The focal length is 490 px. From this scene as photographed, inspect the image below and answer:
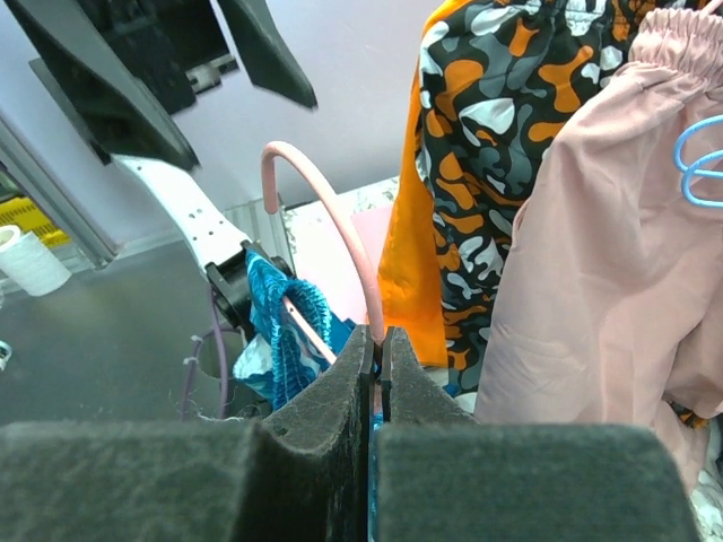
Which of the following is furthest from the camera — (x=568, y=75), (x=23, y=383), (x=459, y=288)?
(x=23, y=383)

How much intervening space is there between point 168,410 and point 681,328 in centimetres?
58.1

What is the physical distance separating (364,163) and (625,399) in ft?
1.892

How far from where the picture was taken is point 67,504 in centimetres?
3.3

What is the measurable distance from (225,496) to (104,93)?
261 mm

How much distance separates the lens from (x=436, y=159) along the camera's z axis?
0.396 meters

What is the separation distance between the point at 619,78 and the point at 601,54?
127 millimetres

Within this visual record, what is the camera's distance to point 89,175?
75.5 centimetres

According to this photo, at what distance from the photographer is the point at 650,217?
37.0cm

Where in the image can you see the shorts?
(285, 329)

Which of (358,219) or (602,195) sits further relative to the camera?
(358,219)

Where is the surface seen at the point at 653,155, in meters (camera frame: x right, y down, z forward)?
(0.196, -0.078, 0.311)

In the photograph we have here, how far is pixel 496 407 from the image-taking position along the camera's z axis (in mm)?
390

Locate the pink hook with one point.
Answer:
(345, 221)

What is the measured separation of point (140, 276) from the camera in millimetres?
795

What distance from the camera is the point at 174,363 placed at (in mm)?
668

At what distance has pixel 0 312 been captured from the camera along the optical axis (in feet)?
2.622

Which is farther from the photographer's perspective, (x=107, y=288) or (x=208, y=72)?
(x=107, y=288)

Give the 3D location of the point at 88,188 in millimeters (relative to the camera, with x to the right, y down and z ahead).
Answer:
(-408, -125, 769)
